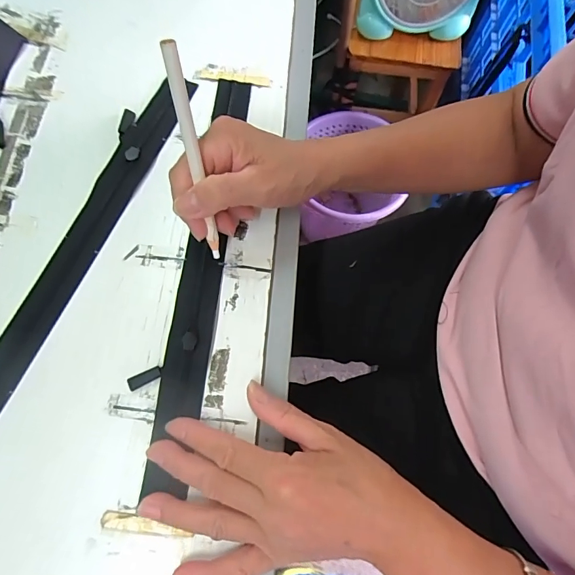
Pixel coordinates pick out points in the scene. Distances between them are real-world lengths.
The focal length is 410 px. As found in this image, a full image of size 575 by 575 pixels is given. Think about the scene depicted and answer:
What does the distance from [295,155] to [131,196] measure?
142 millimetres

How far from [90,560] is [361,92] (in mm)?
1248

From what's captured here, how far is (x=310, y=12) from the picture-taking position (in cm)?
55.7

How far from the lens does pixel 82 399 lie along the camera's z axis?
28.3 cm

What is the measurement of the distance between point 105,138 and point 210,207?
15.2 cm

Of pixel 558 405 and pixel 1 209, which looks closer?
pixel 558 405

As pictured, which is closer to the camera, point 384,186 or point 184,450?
point 184,450

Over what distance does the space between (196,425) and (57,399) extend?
0.10m

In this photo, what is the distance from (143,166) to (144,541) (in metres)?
0.28

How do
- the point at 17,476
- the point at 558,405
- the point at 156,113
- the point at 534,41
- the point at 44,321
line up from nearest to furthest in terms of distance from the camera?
the point at 558,405, the point at 17,476, the point at 44,321, the point at 156,113, the point at 534,41

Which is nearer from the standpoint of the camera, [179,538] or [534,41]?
[179,538]

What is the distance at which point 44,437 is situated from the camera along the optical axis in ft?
0.90

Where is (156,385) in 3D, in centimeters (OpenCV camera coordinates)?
(-9.4, 7.0, 28.9)

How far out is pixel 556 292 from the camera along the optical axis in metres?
0.26

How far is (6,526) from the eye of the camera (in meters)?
0.26

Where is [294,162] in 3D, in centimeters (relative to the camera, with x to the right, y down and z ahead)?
(0.5, -8.8, 28.7)

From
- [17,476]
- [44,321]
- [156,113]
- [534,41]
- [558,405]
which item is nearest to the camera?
[558,405]

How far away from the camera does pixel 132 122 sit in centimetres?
35.1

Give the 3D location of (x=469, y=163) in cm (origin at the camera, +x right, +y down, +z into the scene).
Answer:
(15.9, -10.8, 35.4)

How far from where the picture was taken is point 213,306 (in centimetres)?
30.8

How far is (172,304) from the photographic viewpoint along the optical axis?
30.9cm

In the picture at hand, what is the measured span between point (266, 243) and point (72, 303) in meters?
0.15

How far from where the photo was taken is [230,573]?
245 millimetres
